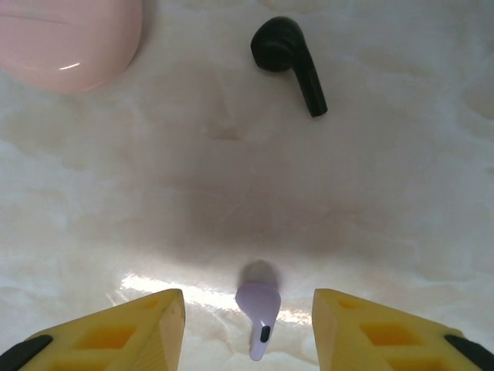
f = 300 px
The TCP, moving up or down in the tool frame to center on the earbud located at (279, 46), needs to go 0.071 meters up.
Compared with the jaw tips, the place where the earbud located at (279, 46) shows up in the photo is higher.
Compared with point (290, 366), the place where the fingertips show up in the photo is higher.
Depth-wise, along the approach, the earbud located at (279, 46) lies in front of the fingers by 0.030 meters.
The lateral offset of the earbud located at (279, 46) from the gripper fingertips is 0.009 meters right.
